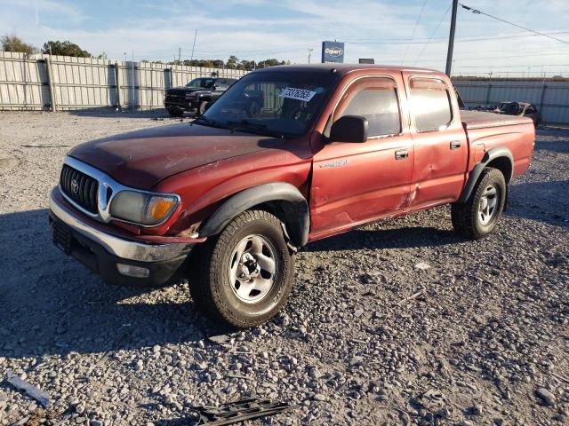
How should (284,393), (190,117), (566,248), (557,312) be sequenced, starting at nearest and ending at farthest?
(284,393) < (557,312) < (566,248) < (190,117)

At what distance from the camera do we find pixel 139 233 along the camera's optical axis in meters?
3.11

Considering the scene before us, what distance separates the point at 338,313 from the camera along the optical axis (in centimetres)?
387

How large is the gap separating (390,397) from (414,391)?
0.17 meters

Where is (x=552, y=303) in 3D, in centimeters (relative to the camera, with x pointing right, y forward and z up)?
(236, 422, -79)

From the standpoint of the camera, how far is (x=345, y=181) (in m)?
4.05

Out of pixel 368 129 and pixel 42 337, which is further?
pixel 368 129

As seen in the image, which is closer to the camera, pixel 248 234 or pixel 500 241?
pixel 248 234

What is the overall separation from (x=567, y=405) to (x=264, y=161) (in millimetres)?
2484

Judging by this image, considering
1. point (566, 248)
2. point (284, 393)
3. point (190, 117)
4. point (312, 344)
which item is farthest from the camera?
point (190, 117)

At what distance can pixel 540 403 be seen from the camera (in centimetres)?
289

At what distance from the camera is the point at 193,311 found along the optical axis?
3.80 metres

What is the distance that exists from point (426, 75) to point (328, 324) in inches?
114

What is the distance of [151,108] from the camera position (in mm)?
27359

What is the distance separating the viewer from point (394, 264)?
4949 mm

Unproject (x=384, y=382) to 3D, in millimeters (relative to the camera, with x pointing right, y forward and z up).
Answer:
(630, 3027, -1067)

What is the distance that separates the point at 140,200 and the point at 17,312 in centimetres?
147

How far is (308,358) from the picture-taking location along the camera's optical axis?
3262 millimetres

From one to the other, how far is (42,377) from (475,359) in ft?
9.23

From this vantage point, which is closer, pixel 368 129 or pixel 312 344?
pixel 312 344

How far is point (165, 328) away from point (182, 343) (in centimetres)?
25

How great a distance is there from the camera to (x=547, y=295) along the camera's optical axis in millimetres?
4379

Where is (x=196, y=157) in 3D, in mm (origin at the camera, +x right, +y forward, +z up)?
(-617, 3387, 392)
